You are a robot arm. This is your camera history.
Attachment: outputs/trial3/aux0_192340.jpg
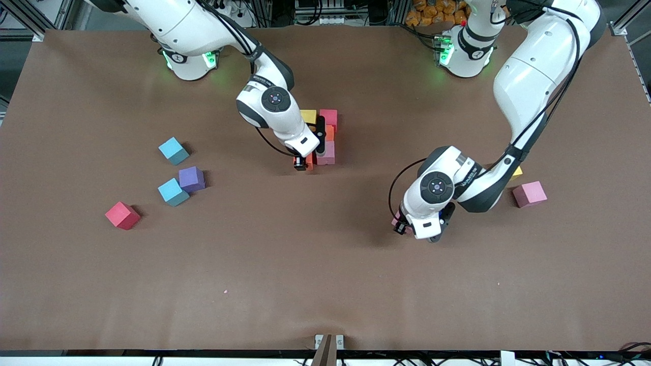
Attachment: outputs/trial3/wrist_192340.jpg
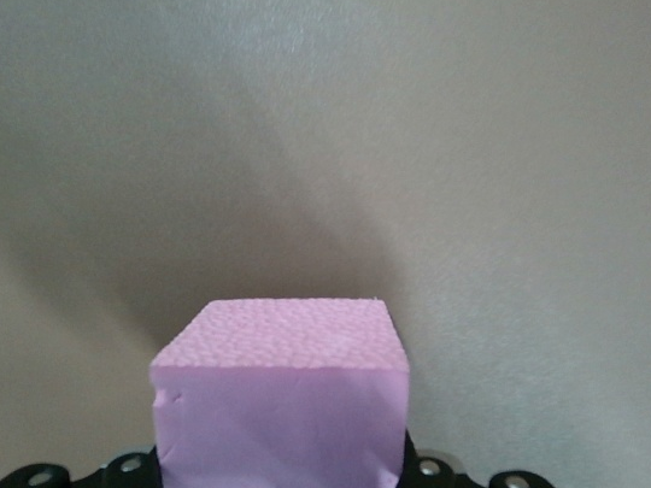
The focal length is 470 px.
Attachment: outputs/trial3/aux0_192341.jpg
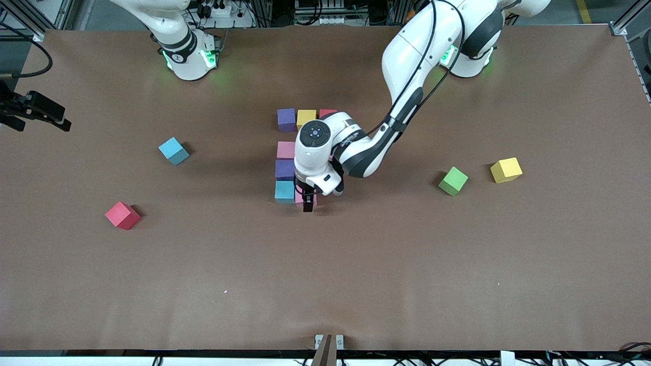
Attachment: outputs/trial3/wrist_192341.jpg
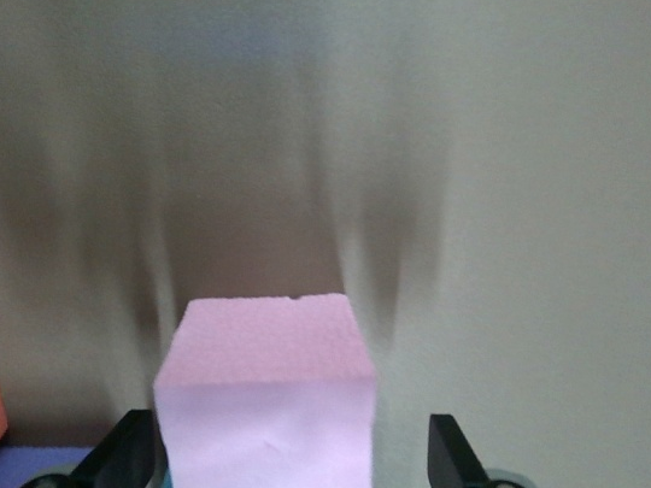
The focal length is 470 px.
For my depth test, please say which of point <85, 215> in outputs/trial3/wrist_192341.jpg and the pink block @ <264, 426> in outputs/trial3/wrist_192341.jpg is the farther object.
Point <85, 215> in outputs/trial3/wrist_192341.jpg.

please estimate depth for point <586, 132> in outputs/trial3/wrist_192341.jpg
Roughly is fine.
Around 17 cm.

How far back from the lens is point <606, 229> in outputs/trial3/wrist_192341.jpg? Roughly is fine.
About 19 cm.

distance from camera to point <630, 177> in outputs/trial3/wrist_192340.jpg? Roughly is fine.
Its depth is about 17 cm.

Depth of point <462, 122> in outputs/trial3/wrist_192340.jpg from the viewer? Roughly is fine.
17 cm, roughly.

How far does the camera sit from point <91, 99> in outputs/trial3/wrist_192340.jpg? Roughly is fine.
About 17 cm from the camera.

